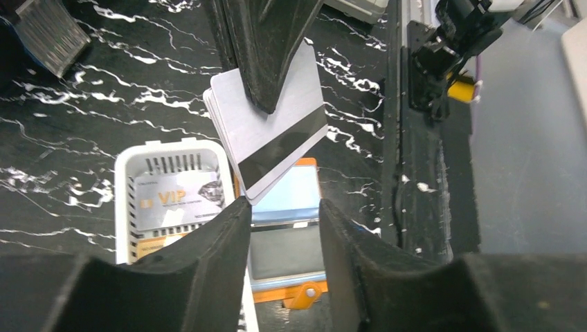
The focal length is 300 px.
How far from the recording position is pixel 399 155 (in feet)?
1.42

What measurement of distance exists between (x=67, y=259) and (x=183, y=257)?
0.141 feet

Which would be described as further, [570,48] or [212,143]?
[570,48]

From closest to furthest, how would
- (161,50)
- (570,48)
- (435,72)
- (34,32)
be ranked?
(34,32) < (161,50) < (435,72) < (570,48)

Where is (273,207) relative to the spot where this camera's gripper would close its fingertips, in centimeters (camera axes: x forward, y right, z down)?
(19.1, -1.5, 2.6)

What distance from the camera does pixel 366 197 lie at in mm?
389

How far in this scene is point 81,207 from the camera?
0.30 m

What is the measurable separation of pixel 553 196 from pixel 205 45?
0.59 metres

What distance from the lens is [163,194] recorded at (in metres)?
0.31

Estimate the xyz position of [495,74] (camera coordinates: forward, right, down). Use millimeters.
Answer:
(560, 392, -179)

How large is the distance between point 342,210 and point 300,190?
2.45 inches

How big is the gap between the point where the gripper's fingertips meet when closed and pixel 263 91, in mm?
56

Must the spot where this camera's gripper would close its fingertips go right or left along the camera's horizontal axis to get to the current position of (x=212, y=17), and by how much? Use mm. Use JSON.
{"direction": "left", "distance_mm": 28}

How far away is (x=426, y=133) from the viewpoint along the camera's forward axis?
460mm

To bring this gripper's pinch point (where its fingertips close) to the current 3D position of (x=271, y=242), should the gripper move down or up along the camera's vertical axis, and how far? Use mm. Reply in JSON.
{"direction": "down", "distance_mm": 61}

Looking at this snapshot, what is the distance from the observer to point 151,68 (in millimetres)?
381

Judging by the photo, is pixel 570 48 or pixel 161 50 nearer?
pixel 161 50

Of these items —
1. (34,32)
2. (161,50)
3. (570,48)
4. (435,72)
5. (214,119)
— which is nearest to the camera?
(214,119)

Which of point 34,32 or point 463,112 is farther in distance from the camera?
point 463,112

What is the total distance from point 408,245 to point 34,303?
40.3cm

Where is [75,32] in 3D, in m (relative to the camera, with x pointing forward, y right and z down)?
(0.343, -0.248, -0.159)

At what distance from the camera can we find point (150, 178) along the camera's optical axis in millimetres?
317

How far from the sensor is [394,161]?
0.43 metres

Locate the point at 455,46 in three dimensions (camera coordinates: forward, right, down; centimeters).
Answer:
(43.0, 24.2, -17.7)

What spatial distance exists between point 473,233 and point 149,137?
1.440 feet

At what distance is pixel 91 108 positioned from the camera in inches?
13.44

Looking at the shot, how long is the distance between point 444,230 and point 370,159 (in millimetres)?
137
